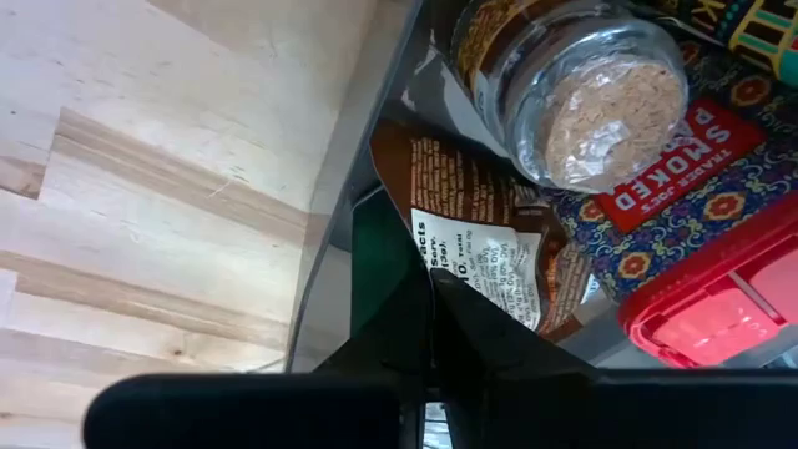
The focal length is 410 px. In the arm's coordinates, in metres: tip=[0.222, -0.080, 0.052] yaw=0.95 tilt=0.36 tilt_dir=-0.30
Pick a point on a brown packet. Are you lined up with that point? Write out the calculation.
Brown packet: at (489, 232)
Spot straight below the gripper: (428, 260)
Error right in the image ≈ 0.021 m
Error up in the image ≈ 0.000 m
Image right, in the arm's axes = (cos(yaw), sin(yaw)) = (cos(0.95), sin(0.95)) = (0.582, 0.813)
Image up, in the arm's axes = (-sin(yaw), cos(yaw)) = (-0.813, 0.582)
Move = error right × image right + error up × image up = 0.021 × (0.582, 0.813) + 0.000 × (-0.813, 0.582) = (0.012, 0.017) m
New position = tip + move = (0.222, -0.080) + (0.012, 0.017) = (0.234, -0.063) m
Length of the move = √(0.012² + 0.017²) = 0.021 m
Lined up (within 0.02 m)? 0.021 ≥ 0.02, so no
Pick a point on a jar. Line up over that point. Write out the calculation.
Jar: at (566, 67)
Spot straight below the gripper: (428, 260)
Error right in the image ≈ 0.021 m
Error up in the image ≈ 0.058 m
Image right, in the arm's axes = (cos(yaw), sin(yaw)) = (cos(0.95), sin(0.95)) = (0.582, 0.813)
Image up, in the arm's axes = (-sin(yaw), cos(yaw)) = (-0.813, 0.582)
Move = error right × image right + error up × image up = 0.021 × (0.582, 0.813) + 0.058 × (-0.813, 0.582) = (-0.035, 0.051) m
New position = tip + move = (0.222, -0.080) + (-0.035, 0.051) = (0.187, -0.029) m
Length of the move = √((-0.035)² + 0.051²) = 0.062 m
Already lined up (within 0.02 m)? 0.062 ≥ 0.02, so no
